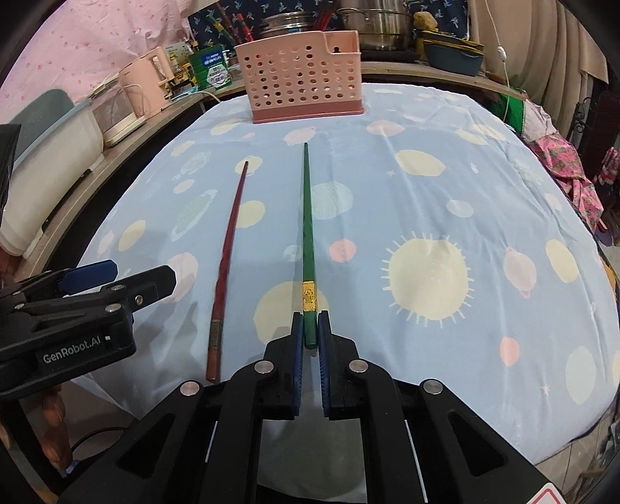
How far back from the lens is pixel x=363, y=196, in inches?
About 7.7 inches.

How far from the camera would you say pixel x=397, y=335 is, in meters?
That's 0.125 meters.

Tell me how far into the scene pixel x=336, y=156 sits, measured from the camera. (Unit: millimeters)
It's 239 millimeters away.

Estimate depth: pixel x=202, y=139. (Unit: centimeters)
About 34.3 centimeters.

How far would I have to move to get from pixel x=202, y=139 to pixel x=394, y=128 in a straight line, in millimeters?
About 305 millimeters apart.

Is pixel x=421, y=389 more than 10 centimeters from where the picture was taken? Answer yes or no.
no

